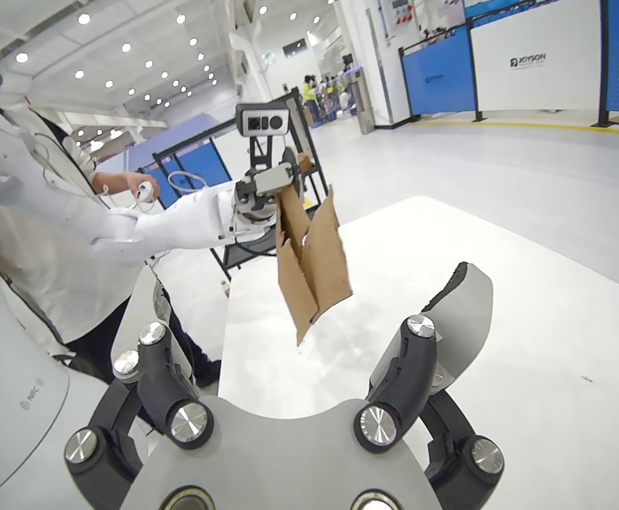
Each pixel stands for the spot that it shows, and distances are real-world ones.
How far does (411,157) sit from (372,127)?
1934mm

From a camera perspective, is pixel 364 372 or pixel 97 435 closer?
pixel 97 435

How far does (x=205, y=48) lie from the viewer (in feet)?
16.23

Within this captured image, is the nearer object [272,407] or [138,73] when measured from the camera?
[272,407]

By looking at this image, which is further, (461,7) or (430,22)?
(430,22)

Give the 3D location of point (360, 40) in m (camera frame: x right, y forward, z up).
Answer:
(0.794, 3.894, 3.434)

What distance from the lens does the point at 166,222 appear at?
1.500 ft

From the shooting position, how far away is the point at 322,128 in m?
5.62

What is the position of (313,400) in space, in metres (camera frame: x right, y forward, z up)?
(0.002, 0.342, -0.197)

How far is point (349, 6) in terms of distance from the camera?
3647 millimetres

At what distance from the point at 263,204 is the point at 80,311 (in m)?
0.62

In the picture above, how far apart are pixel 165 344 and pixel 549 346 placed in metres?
0.40

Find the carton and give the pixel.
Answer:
[312,259]

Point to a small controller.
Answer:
[146,190]

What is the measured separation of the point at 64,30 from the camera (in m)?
3.22

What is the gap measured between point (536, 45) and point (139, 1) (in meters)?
5.36

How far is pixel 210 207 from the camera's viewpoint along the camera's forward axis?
0.43 metres

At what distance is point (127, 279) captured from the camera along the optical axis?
66.2cm

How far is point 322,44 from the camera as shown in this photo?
5.19m
